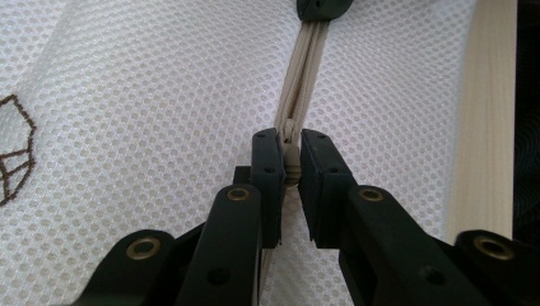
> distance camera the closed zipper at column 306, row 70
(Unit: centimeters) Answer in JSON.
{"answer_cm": 13.4}
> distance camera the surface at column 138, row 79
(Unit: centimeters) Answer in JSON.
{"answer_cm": 12.2}
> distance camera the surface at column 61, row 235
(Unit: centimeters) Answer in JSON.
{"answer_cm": 10.2}
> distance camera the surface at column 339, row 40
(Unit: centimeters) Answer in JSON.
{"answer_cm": 14.4}
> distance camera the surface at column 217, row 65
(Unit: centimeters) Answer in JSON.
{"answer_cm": 12.9}
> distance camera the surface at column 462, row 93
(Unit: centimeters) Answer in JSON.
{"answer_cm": 14.6}
